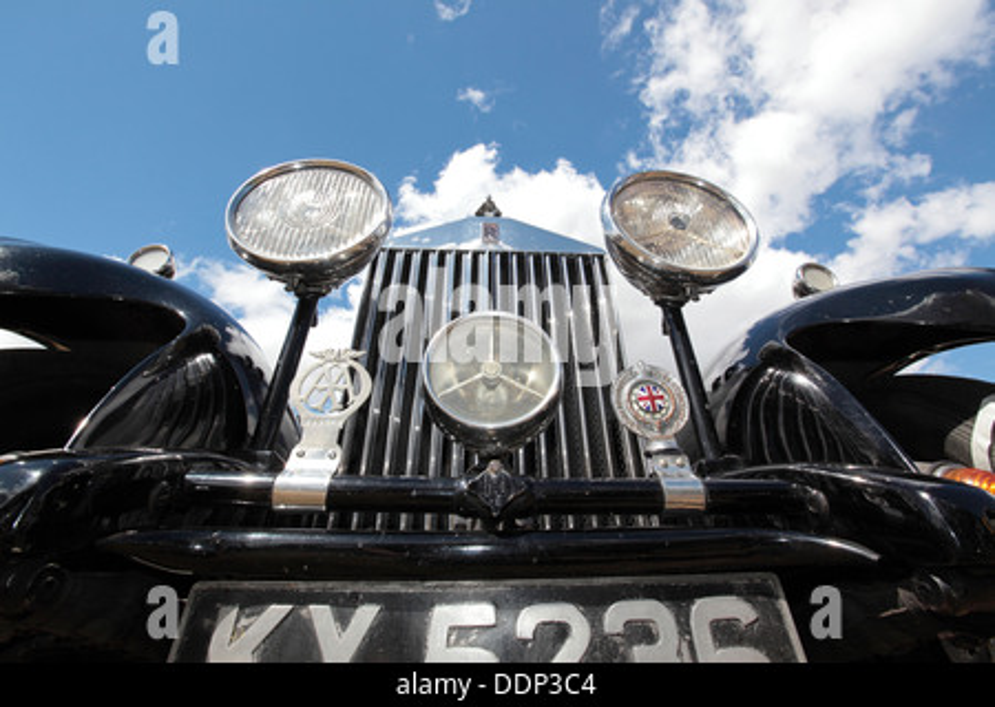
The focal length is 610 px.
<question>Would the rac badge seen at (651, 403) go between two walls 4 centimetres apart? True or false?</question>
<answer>false</answer>
